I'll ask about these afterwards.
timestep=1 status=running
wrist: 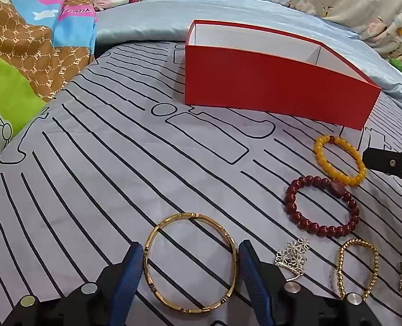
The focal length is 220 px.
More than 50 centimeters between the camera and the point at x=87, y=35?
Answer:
no
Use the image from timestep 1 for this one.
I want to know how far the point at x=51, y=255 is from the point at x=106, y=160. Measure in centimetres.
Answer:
8.4 centimeters
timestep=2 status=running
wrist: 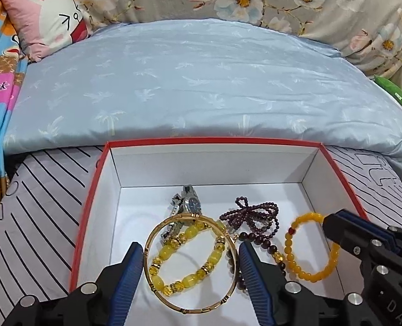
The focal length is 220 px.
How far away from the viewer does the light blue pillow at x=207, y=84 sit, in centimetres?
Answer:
37.0 centimeters
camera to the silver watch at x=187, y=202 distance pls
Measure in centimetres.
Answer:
20.9 centimeters
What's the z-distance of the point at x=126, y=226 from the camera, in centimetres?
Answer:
20.0 centimeters
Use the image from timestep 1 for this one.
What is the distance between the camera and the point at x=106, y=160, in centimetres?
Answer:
16.3 centimeters
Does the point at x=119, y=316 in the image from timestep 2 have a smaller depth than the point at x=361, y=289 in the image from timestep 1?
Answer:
yes
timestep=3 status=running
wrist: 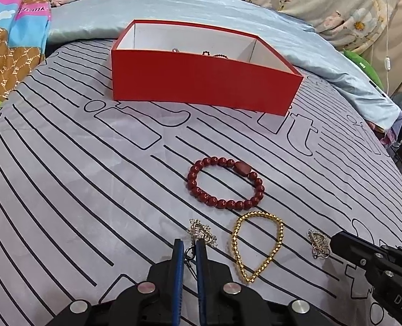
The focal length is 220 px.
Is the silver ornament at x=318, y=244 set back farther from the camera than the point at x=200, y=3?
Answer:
no
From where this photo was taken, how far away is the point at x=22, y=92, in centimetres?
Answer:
22.2 centimeters
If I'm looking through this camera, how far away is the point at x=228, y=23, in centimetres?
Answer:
52.4 centimeters
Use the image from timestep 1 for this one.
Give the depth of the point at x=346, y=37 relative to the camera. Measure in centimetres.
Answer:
83.3 centimeters
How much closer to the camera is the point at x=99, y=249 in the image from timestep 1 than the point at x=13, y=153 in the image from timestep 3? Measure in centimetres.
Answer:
4.5 centimeters
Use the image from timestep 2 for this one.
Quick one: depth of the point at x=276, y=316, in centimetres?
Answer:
6.0 centimeters
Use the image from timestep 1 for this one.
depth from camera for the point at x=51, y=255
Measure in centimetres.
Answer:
10.5 centimeters
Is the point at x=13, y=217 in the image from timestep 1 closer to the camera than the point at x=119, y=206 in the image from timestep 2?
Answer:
yes
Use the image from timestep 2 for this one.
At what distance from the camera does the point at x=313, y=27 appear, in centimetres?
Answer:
84.0 centimeters
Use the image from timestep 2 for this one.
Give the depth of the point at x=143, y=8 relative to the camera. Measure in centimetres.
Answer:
76.4 centimeters
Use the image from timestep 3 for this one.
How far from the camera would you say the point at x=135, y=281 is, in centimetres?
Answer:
12.2 centimeters
